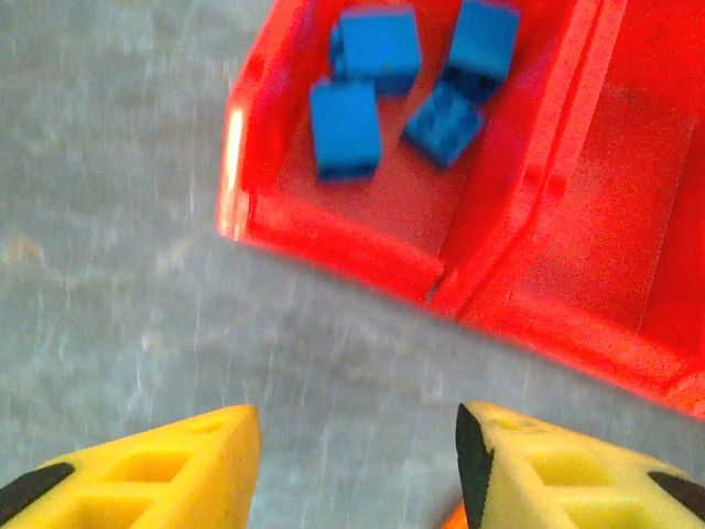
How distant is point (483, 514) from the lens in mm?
75

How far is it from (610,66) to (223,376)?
273 millimetres

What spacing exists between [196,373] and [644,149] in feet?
0.93

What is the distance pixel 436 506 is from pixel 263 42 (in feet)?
0.76

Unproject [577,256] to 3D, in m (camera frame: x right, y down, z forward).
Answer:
(0.130, -0.005, 0.242)

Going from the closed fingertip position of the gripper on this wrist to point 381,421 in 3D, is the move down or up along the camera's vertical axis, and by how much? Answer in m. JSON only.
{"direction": "down", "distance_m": 0.047}

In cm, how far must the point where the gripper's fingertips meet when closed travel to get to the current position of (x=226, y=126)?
12.3

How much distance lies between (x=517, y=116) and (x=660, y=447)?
0.20m

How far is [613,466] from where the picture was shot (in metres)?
0.06

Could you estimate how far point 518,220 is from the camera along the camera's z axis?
0.16 metres

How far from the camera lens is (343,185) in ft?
0.77

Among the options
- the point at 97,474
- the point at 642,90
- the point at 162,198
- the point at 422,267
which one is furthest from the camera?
the point at 642,90

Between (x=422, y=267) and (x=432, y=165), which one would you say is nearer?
(x=422, y=267)

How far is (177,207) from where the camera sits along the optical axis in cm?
23.0

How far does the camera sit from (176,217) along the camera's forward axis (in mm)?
229

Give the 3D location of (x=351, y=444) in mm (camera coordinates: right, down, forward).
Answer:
(2, 92, 223)

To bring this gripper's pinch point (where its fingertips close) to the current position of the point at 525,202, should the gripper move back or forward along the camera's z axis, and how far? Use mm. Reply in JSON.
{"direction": "forward", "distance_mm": 69}

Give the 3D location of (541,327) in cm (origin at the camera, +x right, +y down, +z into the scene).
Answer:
(9.0, 2.9, 19.9)

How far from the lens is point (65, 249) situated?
22.2 centimetres

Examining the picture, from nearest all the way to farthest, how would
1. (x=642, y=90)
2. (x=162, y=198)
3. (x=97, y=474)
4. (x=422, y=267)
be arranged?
(x=97, y=474) < (x=422, y=267) < (x=162, y=198) < (x=642, y=90)

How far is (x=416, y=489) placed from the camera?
0.22 metres

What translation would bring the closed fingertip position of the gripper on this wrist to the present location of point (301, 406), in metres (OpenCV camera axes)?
(-0.025, 0.038, 0.129)

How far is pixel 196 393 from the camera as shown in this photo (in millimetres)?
219

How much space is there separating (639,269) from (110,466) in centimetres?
27.1

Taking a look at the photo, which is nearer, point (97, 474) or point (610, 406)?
point (97, 474)

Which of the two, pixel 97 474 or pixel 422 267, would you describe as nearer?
pixel 97 474

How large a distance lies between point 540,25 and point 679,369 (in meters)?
0.17
